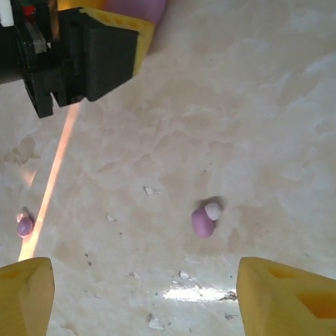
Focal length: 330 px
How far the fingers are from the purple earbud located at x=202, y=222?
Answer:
15.0 cm away.
